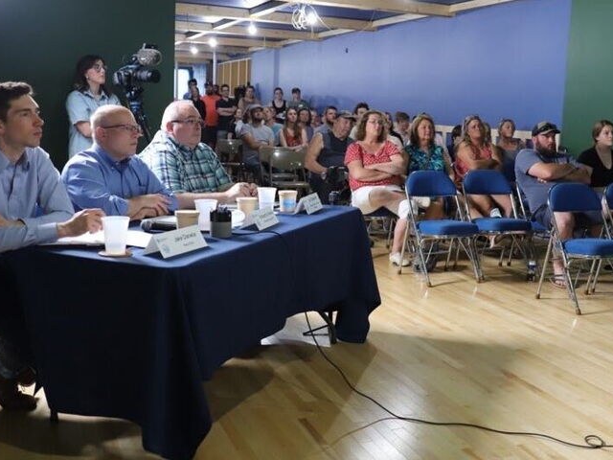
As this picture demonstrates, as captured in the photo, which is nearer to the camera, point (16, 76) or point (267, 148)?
point (16, 76)

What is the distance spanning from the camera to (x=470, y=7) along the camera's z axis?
944 centimetres

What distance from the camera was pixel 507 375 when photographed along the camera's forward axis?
11.1 feet

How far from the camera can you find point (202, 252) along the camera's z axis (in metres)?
2.38

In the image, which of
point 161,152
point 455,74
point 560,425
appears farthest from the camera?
point 455,74

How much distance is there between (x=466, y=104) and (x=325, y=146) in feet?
10.3

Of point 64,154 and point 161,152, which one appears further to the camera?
point 64,154

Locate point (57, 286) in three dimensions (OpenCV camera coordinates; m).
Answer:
(-0.81, 0.18, 2.30)

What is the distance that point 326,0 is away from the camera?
9.04 meters

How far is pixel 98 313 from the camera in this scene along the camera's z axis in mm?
2244

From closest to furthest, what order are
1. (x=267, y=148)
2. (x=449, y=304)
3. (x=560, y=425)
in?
(x=560, y=425), (x=449, y=304), (x=267, y=148)

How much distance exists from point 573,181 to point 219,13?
748 cm

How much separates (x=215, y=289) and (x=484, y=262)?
428cm

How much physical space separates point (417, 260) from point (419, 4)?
5305mm

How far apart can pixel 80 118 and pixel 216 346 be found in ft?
9.66

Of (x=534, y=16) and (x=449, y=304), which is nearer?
(x=449, y=304)

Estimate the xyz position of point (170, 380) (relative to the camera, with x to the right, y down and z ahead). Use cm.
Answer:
(-42, 47, 218)

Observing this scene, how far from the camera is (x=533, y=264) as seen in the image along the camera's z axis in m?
5.61

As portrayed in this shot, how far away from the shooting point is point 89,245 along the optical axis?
238 centimetres

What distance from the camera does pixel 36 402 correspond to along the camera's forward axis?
2884 millimetres

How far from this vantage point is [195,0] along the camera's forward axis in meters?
11.1

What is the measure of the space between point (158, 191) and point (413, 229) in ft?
8.88

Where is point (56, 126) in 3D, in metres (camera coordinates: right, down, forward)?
(-1.78, -0.74, 5.02)
